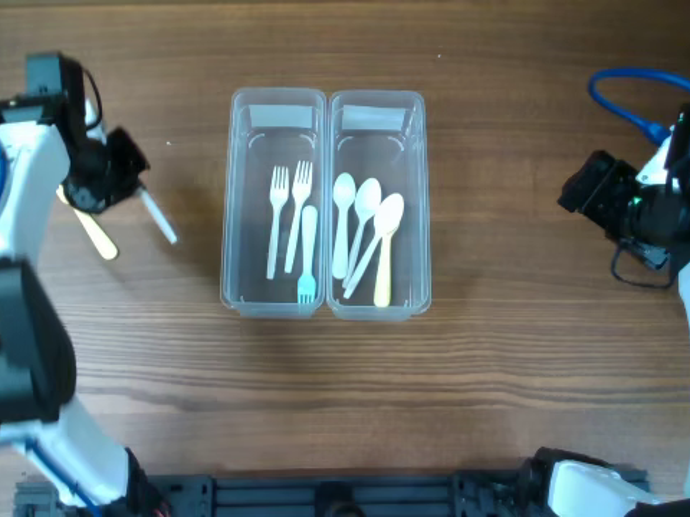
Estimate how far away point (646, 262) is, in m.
0.672
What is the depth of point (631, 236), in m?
0.634
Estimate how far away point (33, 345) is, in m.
0.467
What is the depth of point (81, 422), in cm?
59.3
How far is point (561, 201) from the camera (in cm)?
68.3
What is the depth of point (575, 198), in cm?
68.2
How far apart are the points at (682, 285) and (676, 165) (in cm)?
12.1
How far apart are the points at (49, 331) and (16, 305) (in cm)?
3.7
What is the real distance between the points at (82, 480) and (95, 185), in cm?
32.3
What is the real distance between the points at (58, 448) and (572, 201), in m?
0.551
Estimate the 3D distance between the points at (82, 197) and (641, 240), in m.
0.612
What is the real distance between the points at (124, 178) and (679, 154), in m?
0.577
